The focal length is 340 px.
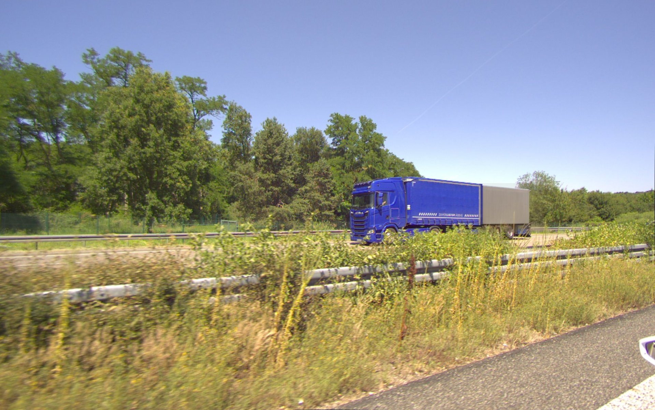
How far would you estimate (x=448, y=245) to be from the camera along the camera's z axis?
5290 mm

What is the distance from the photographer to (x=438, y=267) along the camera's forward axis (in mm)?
5215

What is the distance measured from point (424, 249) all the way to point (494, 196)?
23.1m

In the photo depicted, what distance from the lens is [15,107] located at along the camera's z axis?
33.9 metres

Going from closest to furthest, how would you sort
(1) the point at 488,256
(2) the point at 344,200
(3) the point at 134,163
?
(1) the point at 488,256 < (3) the point at 134,163 < (2) the point at 344,200

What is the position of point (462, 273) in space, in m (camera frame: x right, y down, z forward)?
(2.02, 0.97, 5.11)

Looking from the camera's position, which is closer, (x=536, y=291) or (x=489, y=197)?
(x=536, y=291)

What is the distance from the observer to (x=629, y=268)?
21.5 ft

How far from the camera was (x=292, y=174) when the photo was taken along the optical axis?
43.9 m

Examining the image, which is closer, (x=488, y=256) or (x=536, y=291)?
(x=536, y=291)

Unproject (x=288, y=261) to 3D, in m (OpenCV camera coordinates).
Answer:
(-0.46, 0.57, 3.75)

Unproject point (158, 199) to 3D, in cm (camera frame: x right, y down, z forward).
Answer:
(-1414, -67, 2774)

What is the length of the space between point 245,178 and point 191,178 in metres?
11.3

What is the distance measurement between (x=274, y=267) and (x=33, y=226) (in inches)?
1372

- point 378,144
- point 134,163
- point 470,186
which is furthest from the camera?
point 378,144

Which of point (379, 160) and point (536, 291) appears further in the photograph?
point (379, 160)

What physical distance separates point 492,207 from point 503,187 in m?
2.26

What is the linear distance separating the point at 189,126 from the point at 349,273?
32.5m

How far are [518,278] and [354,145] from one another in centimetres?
6749

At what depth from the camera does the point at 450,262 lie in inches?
206

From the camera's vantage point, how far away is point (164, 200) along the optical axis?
104 feet

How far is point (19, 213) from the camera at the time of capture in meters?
28.9

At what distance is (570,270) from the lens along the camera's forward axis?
6352mm
